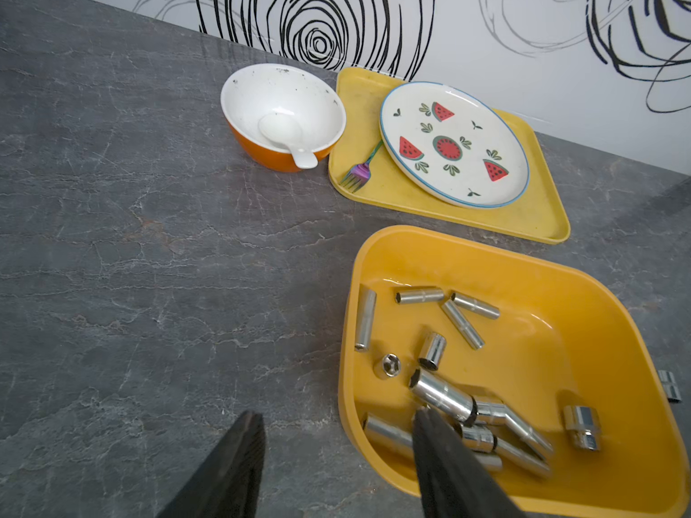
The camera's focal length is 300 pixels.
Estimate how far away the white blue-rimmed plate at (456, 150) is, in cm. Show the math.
Real span ≈ 20.4 cm
Opposite edges: (388, 94), (518, 197)
Span in pixels = √((518 - 388)² + (197 - 94)²) = 166 px
Distance = focal length × real span / span in pixels = 300 × 20.4 / 166 = 36.9 cm
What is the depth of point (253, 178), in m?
0.308
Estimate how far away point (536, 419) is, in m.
0.257
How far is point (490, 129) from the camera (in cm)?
42.8
